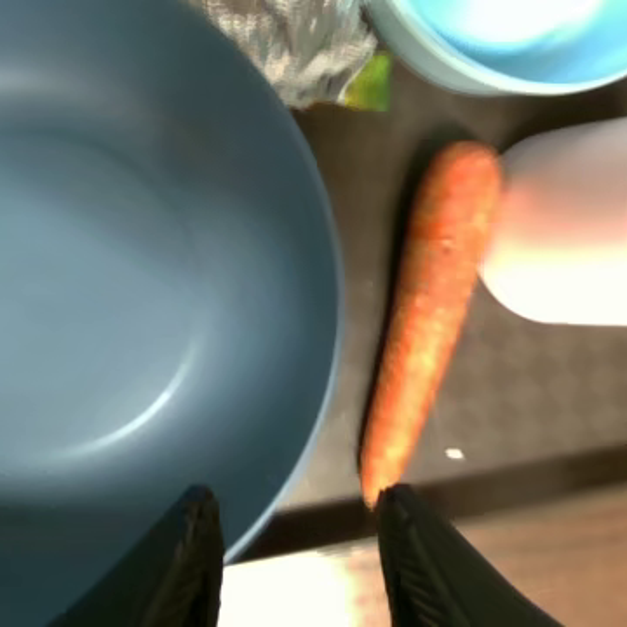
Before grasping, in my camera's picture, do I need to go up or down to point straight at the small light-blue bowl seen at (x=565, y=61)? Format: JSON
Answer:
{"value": "up"}
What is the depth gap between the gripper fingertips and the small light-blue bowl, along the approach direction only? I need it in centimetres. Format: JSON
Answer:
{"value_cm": 13.9}
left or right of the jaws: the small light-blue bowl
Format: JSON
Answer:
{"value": "right"}
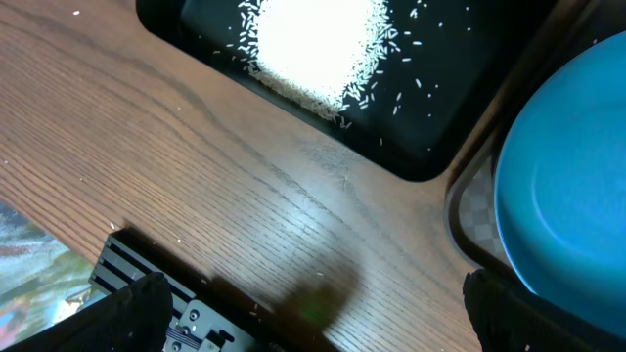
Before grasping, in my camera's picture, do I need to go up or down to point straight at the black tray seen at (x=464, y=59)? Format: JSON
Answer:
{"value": "up"}
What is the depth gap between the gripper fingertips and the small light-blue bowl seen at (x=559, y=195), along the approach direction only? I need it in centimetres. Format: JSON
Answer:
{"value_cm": 13.9}
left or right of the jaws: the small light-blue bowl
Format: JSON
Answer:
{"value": "right"}
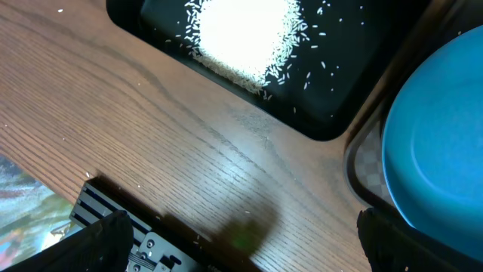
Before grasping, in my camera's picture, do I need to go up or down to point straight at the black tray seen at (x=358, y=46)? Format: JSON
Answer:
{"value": "up"}
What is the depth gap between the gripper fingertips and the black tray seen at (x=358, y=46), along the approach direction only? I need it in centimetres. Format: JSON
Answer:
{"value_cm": 18.7}
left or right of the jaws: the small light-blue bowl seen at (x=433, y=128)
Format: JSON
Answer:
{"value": "right"}
